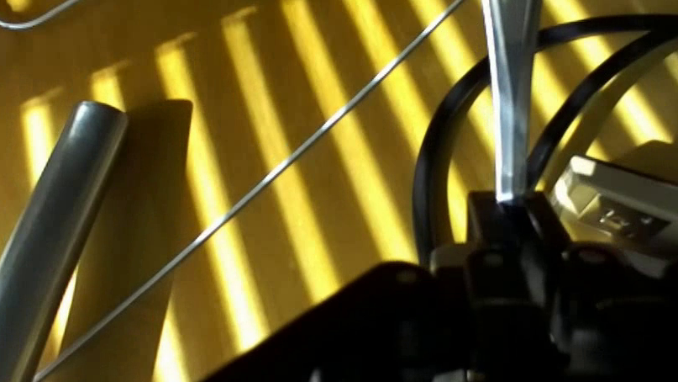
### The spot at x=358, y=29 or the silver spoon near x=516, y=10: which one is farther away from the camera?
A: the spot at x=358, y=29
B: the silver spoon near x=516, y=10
A

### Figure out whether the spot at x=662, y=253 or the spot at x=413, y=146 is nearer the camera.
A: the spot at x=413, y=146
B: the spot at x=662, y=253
B

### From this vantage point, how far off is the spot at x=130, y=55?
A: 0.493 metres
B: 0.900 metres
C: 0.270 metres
C

